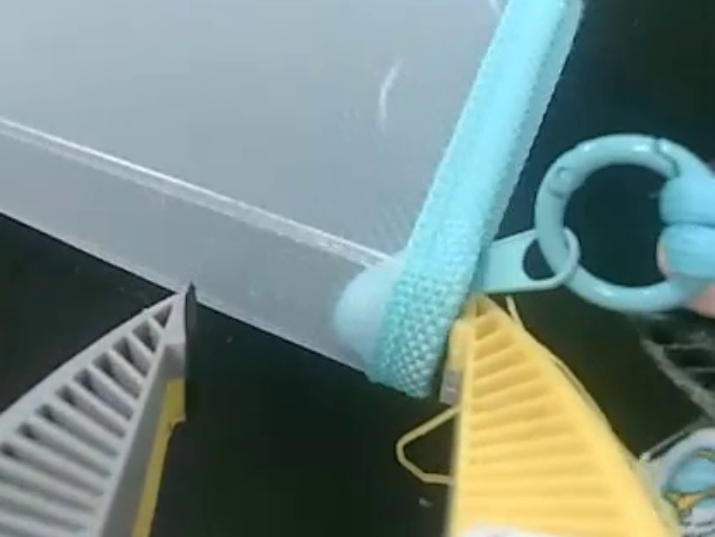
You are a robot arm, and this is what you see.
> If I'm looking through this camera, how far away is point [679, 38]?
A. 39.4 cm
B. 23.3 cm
B
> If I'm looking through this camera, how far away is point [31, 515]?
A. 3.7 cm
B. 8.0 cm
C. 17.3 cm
B
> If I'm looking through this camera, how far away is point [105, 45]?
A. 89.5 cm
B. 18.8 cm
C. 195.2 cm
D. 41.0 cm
B
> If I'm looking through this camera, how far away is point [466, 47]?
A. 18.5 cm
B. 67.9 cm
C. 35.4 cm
A
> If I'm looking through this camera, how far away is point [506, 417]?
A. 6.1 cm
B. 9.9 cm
B
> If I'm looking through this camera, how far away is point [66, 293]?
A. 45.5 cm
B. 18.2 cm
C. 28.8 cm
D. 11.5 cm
B
